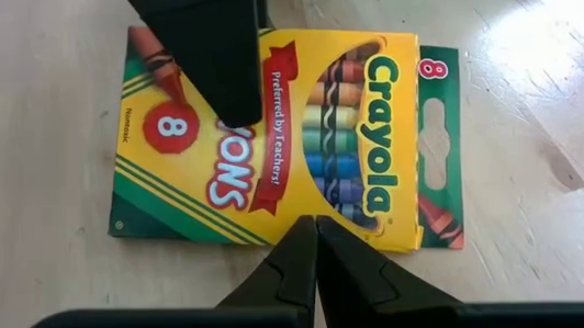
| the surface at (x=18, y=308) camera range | 10.8 centimetres |
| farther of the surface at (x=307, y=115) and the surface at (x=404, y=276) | the surface at (x=307, y=115) |
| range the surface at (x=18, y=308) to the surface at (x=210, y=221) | 6.6 centimetres |
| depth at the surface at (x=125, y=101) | 11.7 centimetres |
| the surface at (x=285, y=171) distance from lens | 11.2 centimetres |
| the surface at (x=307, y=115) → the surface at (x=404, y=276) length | 6.1 centimetres |
